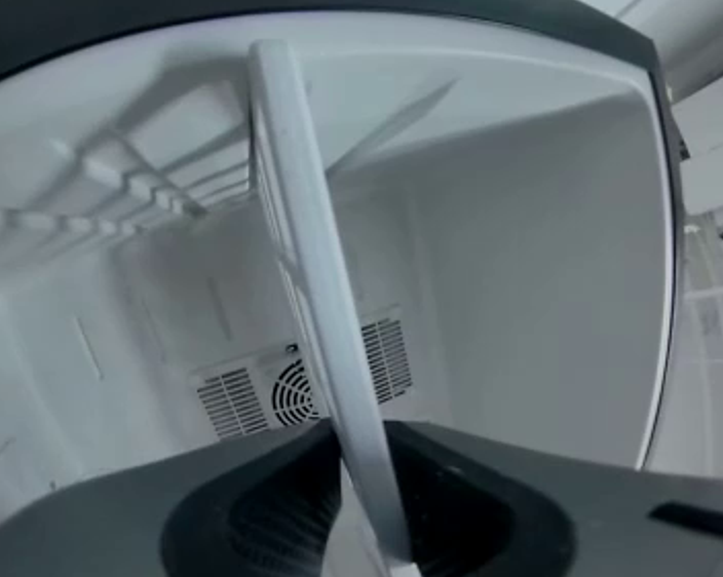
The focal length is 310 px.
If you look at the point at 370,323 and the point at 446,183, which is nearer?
the point at 446,183

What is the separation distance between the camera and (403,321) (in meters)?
0.308

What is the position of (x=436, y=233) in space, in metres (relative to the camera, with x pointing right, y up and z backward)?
(0.062, 0.046, -0.249)

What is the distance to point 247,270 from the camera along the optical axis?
0.250 metres

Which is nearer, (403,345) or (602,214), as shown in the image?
(602,214)

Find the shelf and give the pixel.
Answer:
(319,341)

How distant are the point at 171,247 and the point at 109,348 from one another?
0.104m

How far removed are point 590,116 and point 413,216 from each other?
0.568ft

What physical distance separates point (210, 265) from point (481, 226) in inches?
8.36

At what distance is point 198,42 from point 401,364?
30.9 centimetres

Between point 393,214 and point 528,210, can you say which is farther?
point 393,214

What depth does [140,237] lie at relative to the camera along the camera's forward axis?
21.1 cm

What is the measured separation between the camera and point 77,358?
20.8cm

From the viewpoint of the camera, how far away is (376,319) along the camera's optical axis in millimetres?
299

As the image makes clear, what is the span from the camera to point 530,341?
0.198 metres

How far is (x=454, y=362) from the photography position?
300mm

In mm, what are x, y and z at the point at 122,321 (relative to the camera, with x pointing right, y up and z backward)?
(-200, -30, -220)

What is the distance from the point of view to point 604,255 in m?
0.142
